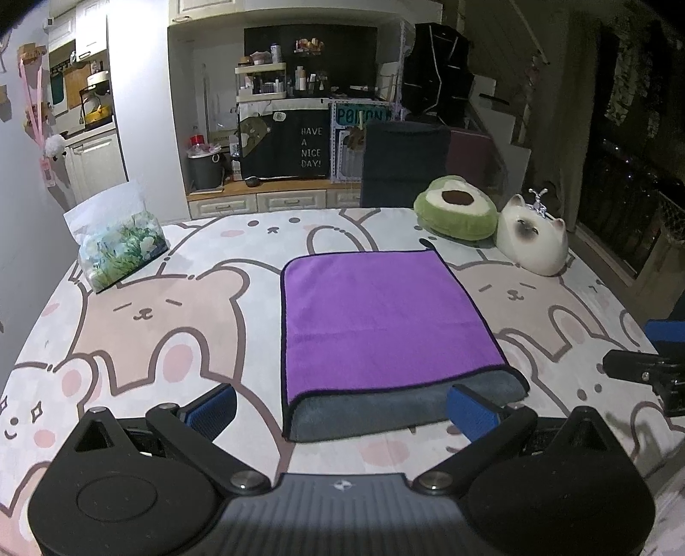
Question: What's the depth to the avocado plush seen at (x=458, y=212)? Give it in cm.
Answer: 55.8cm from the camera.

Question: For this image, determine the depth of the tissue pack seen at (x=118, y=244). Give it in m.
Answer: It's 0.469m away.

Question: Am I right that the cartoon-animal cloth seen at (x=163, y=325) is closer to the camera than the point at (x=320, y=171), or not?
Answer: yes

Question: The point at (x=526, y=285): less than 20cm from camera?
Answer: no

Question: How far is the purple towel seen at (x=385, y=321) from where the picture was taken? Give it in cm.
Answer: The depth is 43.3cm.

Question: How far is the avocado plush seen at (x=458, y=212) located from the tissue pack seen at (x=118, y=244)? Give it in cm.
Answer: Around 63.8cm.

